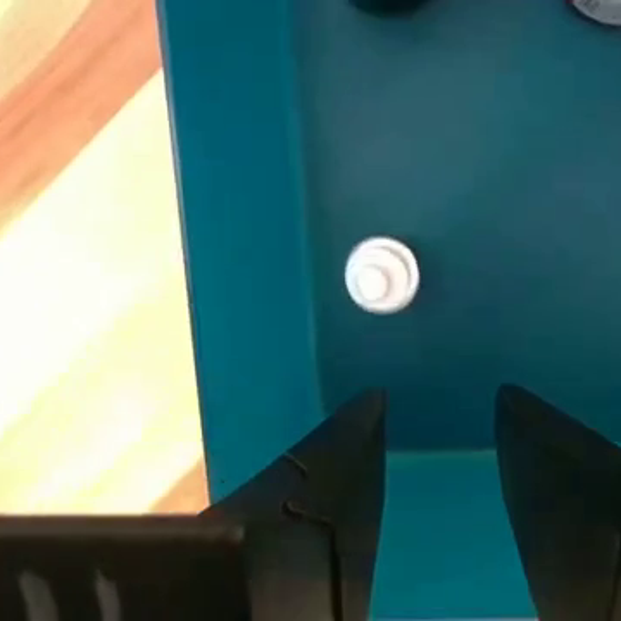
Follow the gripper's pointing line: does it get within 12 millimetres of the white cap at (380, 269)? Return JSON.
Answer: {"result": false}
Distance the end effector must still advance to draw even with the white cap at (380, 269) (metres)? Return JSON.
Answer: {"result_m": 0.029}
